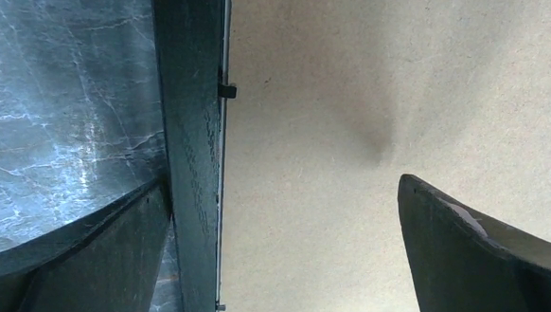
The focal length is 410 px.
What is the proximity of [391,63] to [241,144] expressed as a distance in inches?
2.24

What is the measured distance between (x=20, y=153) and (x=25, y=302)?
75mm

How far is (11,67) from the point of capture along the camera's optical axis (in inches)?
4.23

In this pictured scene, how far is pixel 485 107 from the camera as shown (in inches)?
5.93

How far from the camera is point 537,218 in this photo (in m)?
0.223

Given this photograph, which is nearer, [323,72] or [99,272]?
[99,272]

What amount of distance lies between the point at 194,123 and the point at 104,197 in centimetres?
5.1

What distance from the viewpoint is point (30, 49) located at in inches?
4.14

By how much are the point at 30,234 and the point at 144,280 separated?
2.46 inches

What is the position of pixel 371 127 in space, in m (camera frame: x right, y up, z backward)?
(0.035, 0.010, -0.148)

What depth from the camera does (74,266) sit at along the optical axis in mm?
82

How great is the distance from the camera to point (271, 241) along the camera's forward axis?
0.185 m

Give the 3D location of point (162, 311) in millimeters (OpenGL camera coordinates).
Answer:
(-58, -79, -216)

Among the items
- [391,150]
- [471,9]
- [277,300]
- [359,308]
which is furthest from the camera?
[359,308]

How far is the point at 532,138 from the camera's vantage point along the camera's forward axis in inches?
6.53

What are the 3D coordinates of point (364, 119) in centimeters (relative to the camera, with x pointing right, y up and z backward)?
(3.2, 1.3, -14.5)

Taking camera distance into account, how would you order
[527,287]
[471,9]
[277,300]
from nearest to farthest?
[527,287] < [471,9] < [277,300]

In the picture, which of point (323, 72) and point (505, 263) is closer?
point (505, 263)

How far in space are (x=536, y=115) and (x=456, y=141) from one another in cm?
3.2

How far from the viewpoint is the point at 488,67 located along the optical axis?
0.139 meters

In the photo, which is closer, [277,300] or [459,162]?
[459,162]

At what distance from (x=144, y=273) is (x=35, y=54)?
0.220 feet

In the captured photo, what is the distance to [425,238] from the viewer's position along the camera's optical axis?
0.118 metres
